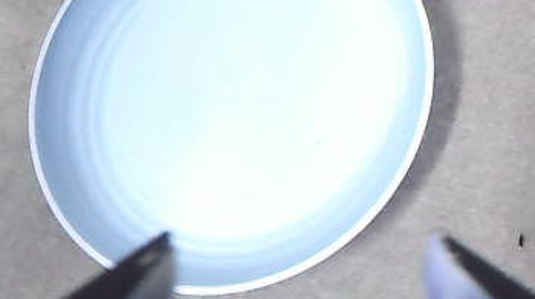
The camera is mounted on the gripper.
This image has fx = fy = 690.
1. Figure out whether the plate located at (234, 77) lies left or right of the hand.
left
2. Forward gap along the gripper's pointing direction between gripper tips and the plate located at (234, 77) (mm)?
225 millimeters ahead.
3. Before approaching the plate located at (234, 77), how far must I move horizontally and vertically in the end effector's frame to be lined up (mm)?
Shift 35 millimeters to the left and 34 millimeters down.
